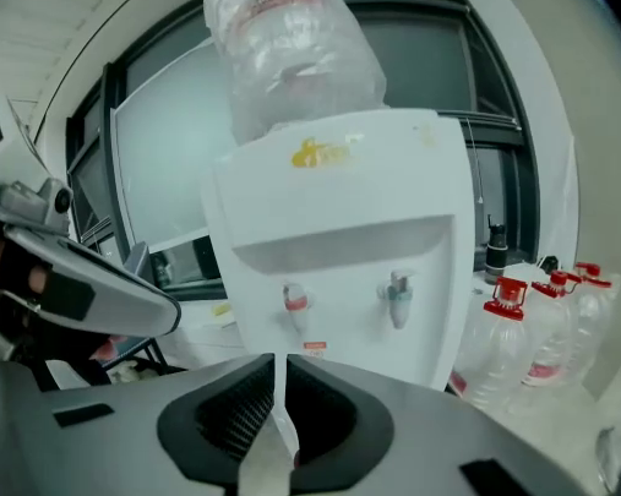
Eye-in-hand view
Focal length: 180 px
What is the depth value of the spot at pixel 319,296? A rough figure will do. I'd estimate 9 inches.
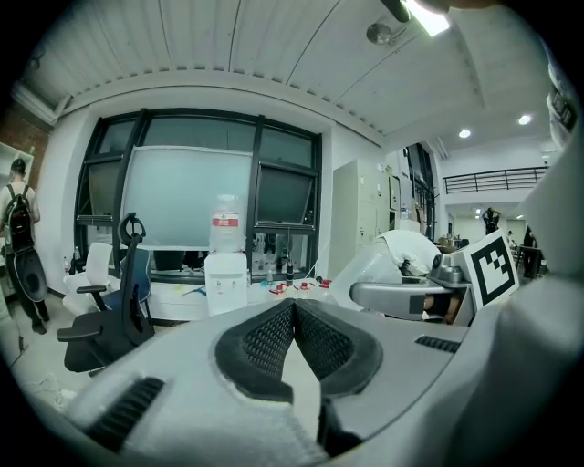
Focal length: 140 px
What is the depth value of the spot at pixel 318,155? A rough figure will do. I'd estimate 75 inches.
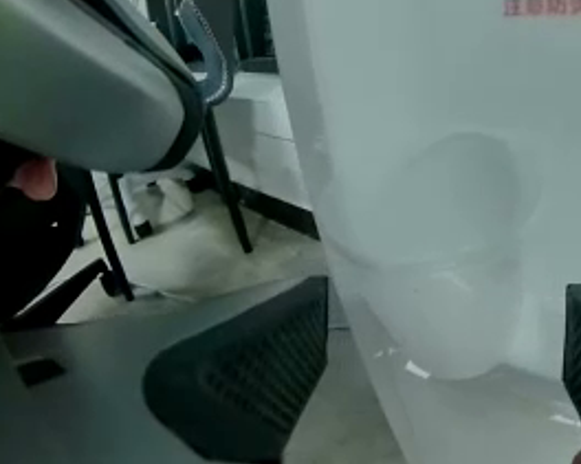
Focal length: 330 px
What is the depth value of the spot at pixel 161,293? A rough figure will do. I'd estimate 40 inches.
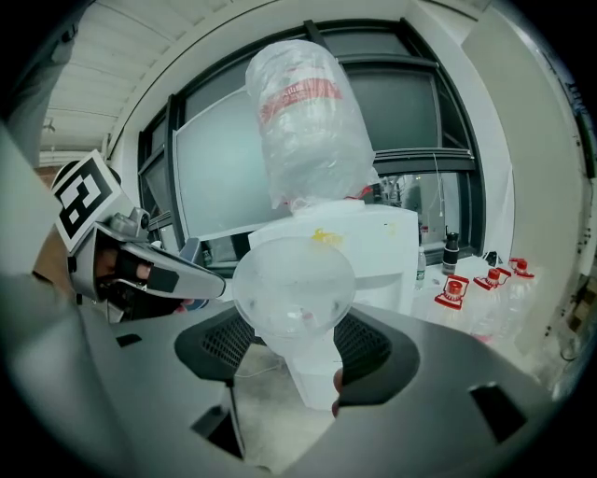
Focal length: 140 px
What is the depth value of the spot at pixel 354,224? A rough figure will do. I'd estimate 8 inches.
